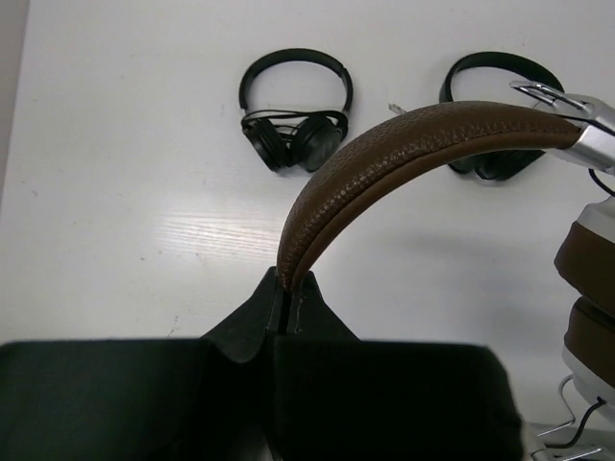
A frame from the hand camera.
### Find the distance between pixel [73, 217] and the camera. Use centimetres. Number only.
51.6

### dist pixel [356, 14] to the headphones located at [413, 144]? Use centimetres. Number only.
49.4

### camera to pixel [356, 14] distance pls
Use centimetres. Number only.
51.4

